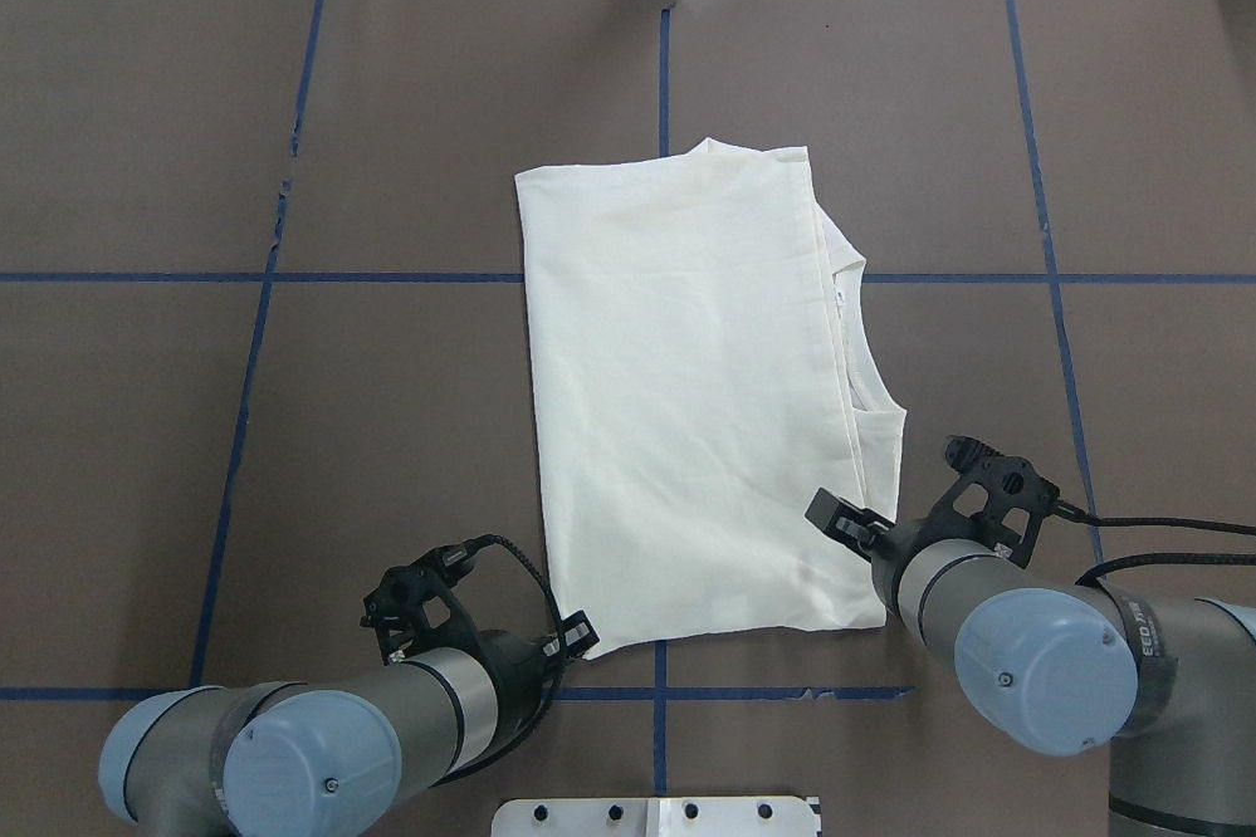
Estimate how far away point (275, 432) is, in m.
0.833
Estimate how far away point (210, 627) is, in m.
0.770
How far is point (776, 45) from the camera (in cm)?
100.5
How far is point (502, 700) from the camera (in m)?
0.567
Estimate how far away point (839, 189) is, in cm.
93.7
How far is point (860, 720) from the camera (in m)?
0.754
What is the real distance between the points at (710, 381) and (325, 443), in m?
0.371
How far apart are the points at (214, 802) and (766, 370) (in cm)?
56.1
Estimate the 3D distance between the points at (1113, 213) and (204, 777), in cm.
93.5
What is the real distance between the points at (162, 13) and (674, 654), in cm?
93.1
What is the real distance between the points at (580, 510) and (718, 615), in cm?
15.5
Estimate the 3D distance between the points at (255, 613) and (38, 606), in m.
0.192
